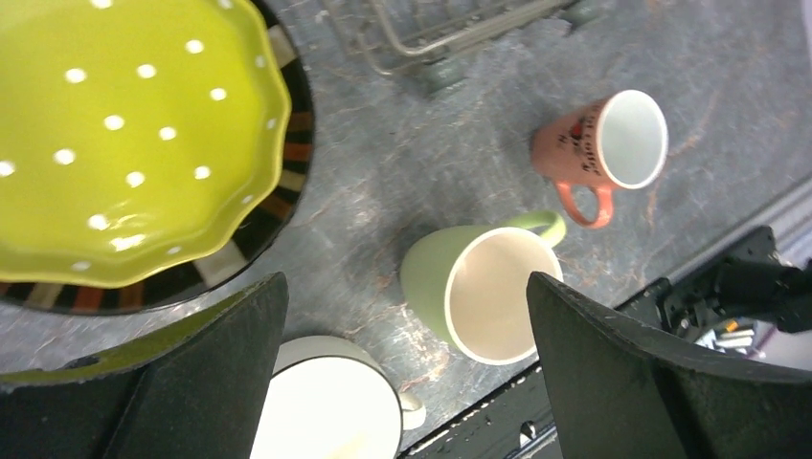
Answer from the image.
To centre the lime-green bowl located at [145, 98] in the frame, would a right or left pan of the camera help?
Left
Would turning the camera left reduce the error in centring the plate located at [178, 284]?
Yes
